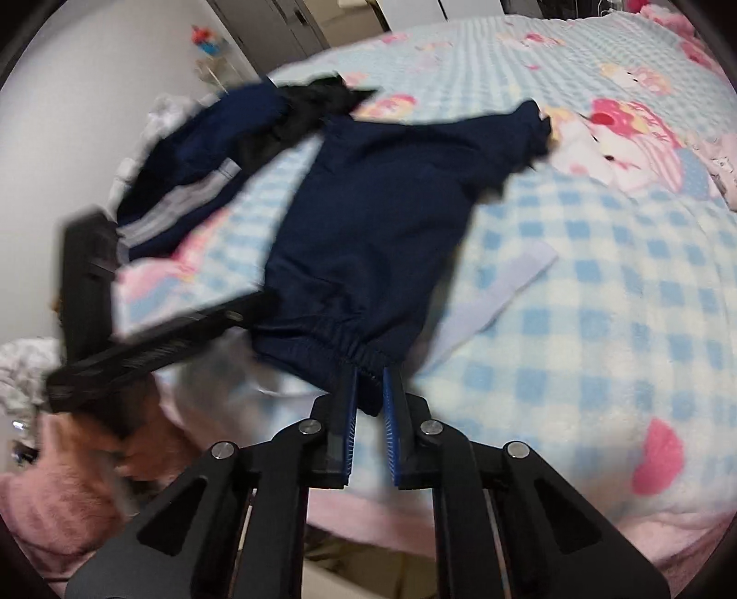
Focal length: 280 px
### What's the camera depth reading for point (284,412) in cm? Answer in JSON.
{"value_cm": 15.2}

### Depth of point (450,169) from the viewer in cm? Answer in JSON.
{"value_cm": 18.9}

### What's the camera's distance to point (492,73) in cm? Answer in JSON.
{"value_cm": 32.3}

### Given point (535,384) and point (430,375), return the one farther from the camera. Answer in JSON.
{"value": "point (430,375)"}

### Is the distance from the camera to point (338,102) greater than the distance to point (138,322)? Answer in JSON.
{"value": true}

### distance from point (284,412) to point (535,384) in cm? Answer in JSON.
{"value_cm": 13.3}

